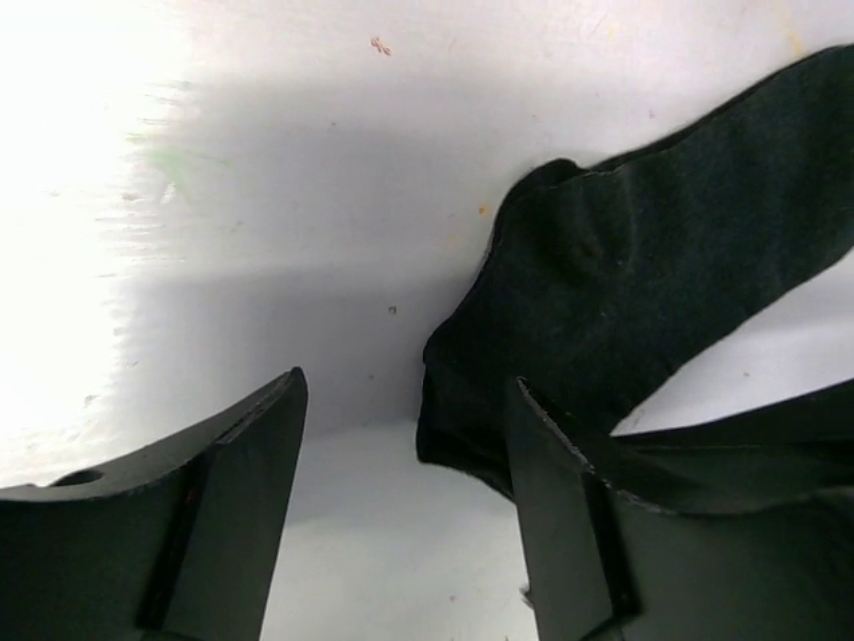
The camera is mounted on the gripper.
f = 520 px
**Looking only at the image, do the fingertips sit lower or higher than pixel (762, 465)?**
higher

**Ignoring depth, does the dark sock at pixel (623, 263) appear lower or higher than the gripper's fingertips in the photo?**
higher

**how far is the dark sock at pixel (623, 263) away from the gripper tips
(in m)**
approx. 0.092 metres

